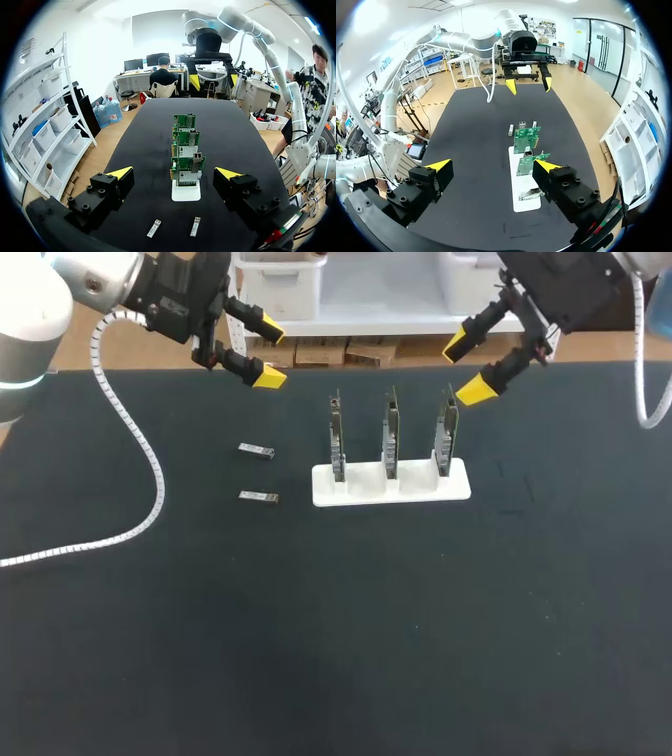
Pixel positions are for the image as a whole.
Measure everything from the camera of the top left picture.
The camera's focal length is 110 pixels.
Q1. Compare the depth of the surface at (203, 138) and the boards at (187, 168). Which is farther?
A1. When the surface at (203, 138) and the boards at (187, 168) are compared by camera distance, the farther is the surface at (203, 138).

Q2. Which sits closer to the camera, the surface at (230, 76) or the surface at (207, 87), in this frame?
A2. Looking at the surface at (230, 76) and the surface at (207, 87), the camera sits closer to the surface at (230, 76).

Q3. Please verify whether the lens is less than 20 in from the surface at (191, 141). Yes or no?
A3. yes

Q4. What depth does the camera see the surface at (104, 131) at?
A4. Relative to the camera, the surface at (104, 131) sits at a depth of 67.4 in.

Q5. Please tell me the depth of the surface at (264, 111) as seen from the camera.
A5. The camera sees the surface at (264, 111) at a depth of 62.6 in.

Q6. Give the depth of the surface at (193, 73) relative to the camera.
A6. Measured from the camera, the surface at (193, 73) is 9.5 in away.

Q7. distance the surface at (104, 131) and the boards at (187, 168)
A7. The distance separating the surface at (104, 131) and the boards at (187, 168) is roughly 77.3 in.

